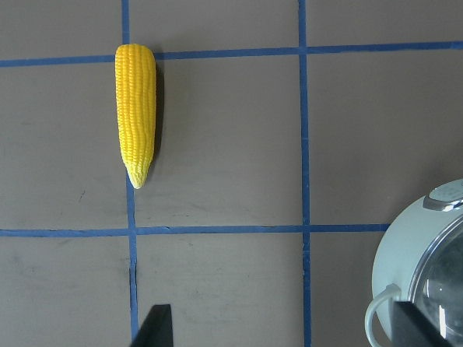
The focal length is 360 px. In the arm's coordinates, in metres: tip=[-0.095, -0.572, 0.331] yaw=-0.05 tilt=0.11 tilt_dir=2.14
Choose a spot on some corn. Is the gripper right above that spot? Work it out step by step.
Corn: pixel (136, 110)
Going straight down, the gripper lands at: (275, 219)
Gap right in the image ~ -0.173 m
Gap up in the image ~ 0.142 m
Image right, in the arm's axes = (cos(yaw), sin(yaw)) = (cos(-0.05), sin(-0.05)) = (0.999, -0.050)
Image up, in the arm's axes = (-sin(yaw), cos(yaw)) = (0.050, 0.999)
Move = gap right * image right + gap up * image up = -0.173 * (0.999, -0.050) + 0.142 * (0.050, 0.999) = (-0.166, 0.151) m
Target = tip + move = (-0.095, -0.572) + (-0.166, 0.151) = (-0.261, -0.421) m
Length of the move = sqrt((-0.166)**2 + 0.151**2) = 0.224 m
Lined up (within 0.02 m)? 0.224 >= 0.02, so no
